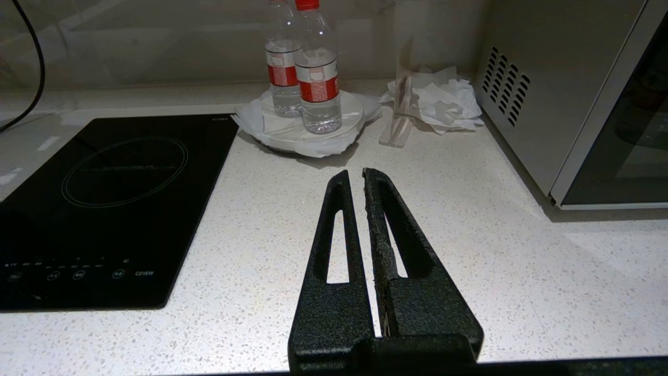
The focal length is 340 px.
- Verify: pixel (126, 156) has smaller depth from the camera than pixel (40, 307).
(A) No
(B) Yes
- (A)
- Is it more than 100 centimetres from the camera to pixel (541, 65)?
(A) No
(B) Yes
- (A)
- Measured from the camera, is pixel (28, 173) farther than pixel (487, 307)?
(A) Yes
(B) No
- (A)
